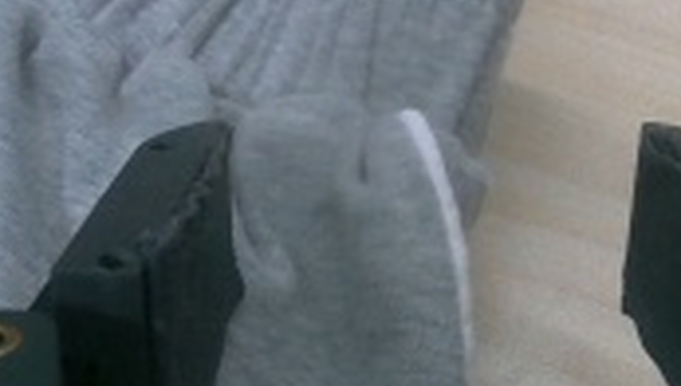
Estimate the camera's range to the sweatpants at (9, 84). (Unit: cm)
About 15.2cm
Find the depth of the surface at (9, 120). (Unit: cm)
About 14.6cm
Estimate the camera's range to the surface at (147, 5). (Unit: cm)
About 16.3cm
